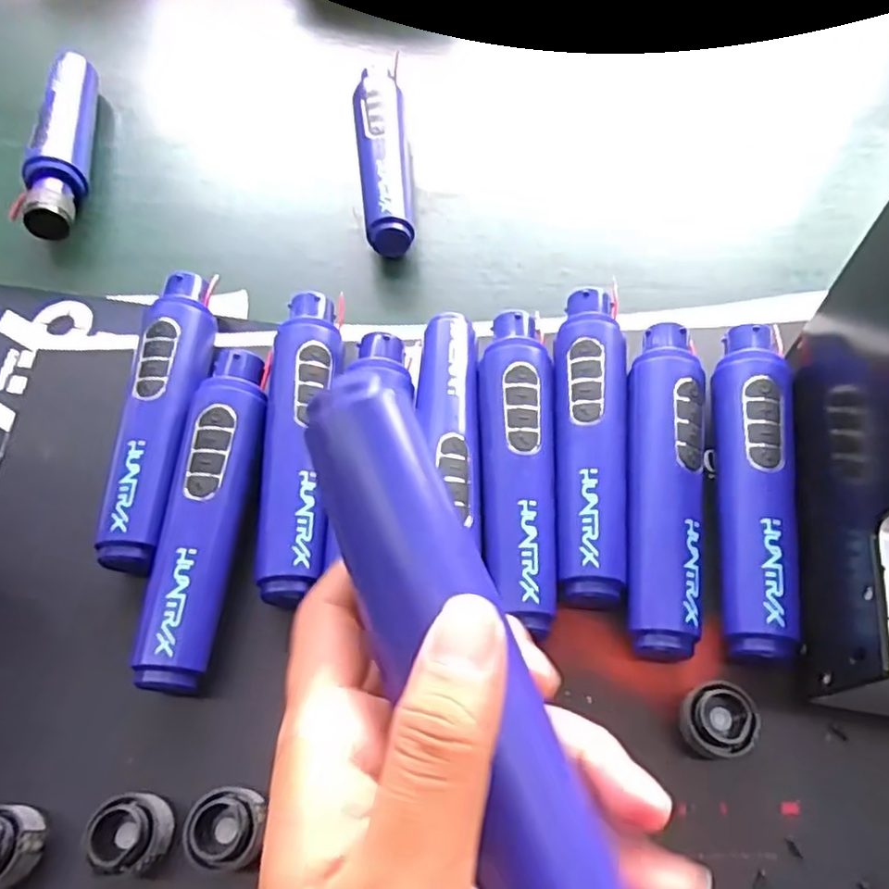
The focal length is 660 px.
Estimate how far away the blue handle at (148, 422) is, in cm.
35.9
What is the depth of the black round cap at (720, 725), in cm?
28.1
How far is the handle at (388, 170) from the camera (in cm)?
47.9
